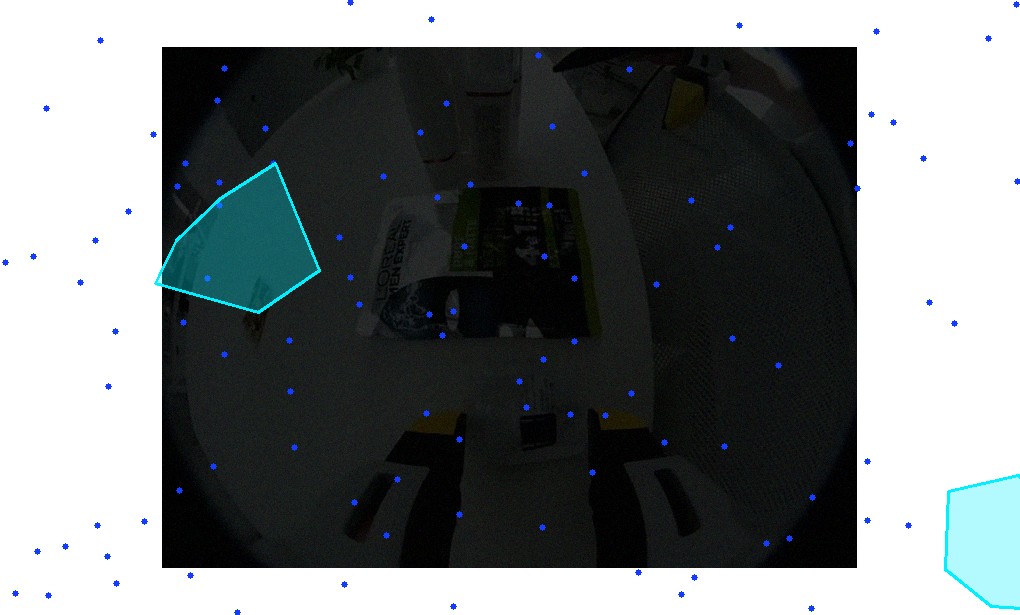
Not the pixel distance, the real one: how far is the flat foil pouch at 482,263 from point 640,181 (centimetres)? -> ~17.9 centimetres.
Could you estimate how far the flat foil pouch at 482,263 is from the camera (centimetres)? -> ~14.6 centimetres.
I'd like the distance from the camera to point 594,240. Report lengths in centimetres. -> ~16.1 centimetres.
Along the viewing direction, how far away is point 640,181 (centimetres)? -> ~17.8 centimetres.
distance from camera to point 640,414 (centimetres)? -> ~12.8 centimetres.
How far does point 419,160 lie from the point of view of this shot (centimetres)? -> ~18.0 centimetres.
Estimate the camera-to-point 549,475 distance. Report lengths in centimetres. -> ~11.5 centimetres.
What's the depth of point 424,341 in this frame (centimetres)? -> ~13.5 centimetres.
